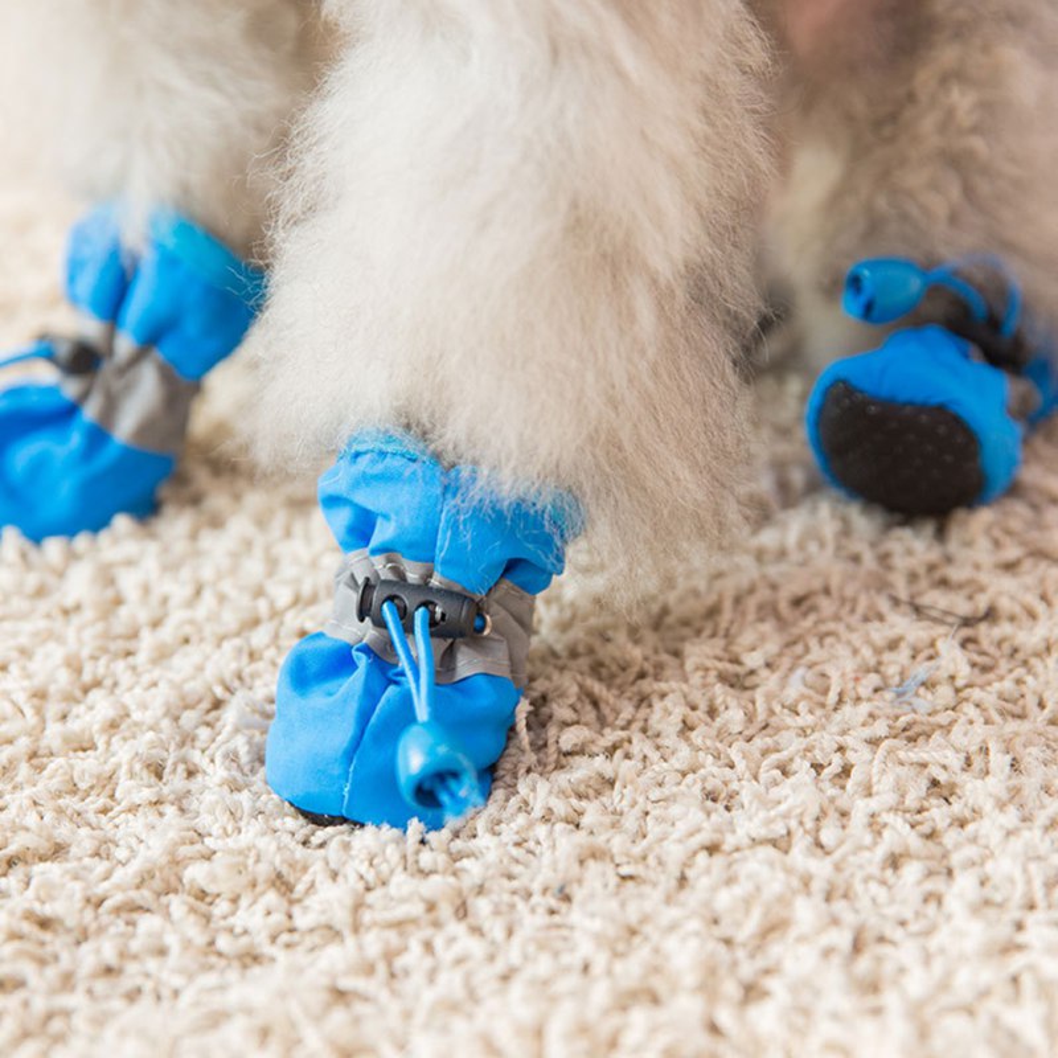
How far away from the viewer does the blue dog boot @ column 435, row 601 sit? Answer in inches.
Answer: The camera is 15.3 in from the blue dog boot @ column 435, row 601.
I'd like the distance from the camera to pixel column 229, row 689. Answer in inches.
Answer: Looks like 17.1 in.
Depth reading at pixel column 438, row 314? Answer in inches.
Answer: Estimated at 14.7 in.
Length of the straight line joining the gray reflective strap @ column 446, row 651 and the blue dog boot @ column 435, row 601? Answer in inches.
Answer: They're about 0.5 in apart.
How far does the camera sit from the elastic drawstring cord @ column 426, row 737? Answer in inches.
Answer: Estimated at 14.6 in.
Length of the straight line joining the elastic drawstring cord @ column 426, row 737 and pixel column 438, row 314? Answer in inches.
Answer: Estimated: 3.2 in.
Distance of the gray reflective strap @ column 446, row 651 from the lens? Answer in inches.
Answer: It's roughly 15.5 in from the lens.
